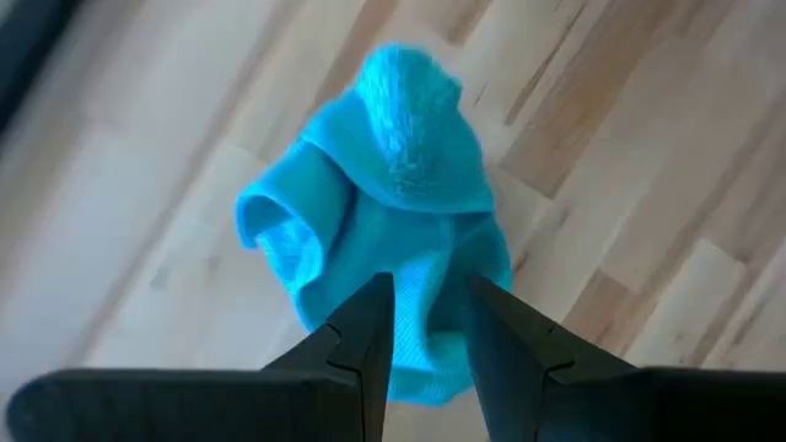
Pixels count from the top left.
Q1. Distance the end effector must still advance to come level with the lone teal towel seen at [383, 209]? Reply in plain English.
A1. The axial distance from the jaws to the lone teal towel seen at [383, 209] is 6.0 cm.

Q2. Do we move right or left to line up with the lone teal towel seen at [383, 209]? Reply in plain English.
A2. Relative to the end effector, the lone teal towel seen at [383, 209] falls on the left.

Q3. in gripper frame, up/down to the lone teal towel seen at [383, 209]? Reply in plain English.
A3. The vertical component of the lone teal towel seen at [383, 209]'s offset from the gripper axis, in the wrist image, is 0.5 cm up.

